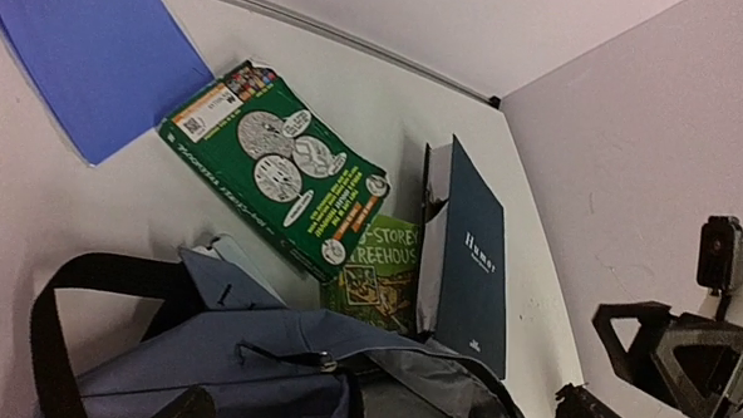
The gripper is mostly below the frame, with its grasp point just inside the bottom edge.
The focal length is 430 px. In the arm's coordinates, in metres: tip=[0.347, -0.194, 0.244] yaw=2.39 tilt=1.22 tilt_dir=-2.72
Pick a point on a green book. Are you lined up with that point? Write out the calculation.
Green book: pixel (372, 290)
Where the gripper would land, going straight down: (135, 409)
Offset right in the picture ≈ 0.189 m
Offset up in the picture ≈ 0.143 m
Picture right, in the arm's axes = (cos(yaw), sin(yaw)) = (cos(2.39), sin(2.39)) = (-0.731, 0.683)
Picture up, in the arm's axes = (-sin(yaw), cos(yaw)) = (-0.683, -0.731)
Move = offset right · picture right + offset up · picture up = 0.189 · (-0.731, 0.683) + 0.143 · (-0.683, -0.731) = (-0.236, 0.025) m
Target = tip + move = (0.347, -0.194) + (-0.236, 0.025) = (0.111, -0.169) m
Length of the move = √((-0.236)² + 0.025²) = 0.237 m
Lined up (within 0.02 m)? 0.237 ≥ 0.02, so no
